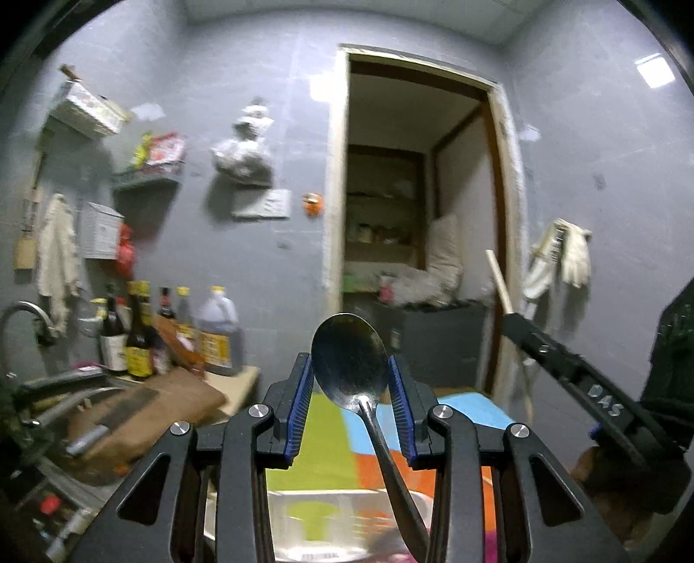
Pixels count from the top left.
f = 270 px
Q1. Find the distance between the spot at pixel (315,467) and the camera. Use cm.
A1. The depth is 34.1 centimeters.

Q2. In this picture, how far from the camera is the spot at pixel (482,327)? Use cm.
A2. Approximately 131.0 centimeters.

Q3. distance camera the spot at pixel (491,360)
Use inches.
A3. About 39.5 inches.

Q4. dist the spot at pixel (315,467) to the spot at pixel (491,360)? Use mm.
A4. Approximately 939 millimeters.

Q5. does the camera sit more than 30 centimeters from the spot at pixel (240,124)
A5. yep

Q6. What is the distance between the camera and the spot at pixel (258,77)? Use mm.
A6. 698 millimeters.

